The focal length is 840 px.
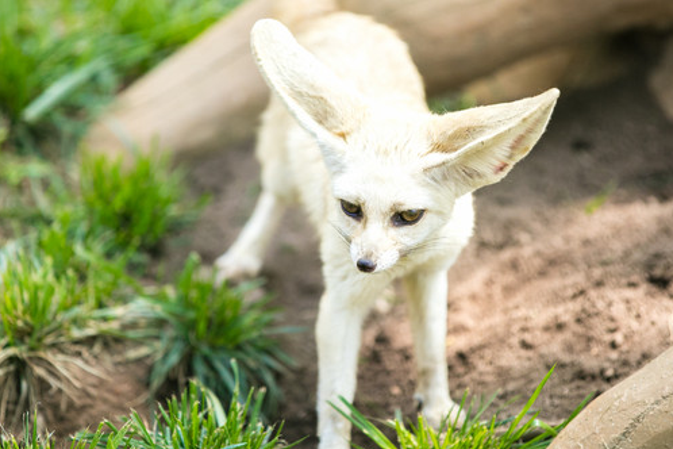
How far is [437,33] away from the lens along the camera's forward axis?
4.78 m

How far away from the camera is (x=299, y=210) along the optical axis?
206 inches

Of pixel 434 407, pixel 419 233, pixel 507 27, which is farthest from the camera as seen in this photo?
pixel 507 27

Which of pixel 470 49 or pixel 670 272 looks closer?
pixel 670 272

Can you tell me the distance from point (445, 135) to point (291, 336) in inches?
72.6

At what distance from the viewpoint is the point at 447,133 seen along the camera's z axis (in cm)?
276

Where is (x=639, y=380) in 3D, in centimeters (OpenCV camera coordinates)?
(98, 50, 272)

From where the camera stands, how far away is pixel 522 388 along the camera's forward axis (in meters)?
3.44

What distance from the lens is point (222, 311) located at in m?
3.99

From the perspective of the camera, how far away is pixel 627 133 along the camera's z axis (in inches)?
192

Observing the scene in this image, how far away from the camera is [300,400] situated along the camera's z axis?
13.1 feet

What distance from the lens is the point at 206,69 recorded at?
17.3 ft

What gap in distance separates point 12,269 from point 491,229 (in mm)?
2413

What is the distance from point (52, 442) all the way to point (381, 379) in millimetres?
1512

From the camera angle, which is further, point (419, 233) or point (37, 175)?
point (37, 175)

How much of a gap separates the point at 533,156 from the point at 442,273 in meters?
1.92

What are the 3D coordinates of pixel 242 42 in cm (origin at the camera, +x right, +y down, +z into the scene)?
(-58, -111, 516)

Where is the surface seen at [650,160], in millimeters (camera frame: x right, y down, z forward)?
(1754, -358, 4675)

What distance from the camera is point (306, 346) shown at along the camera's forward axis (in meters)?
4.24

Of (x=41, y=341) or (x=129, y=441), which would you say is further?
(x=41, y=341)

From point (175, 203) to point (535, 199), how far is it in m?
2.09

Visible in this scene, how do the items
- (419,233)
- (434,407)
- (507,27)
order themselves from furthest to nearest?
(507,27) → (434,407) → (419,233)

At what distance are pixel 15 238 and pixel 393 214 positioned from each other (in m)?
2.68
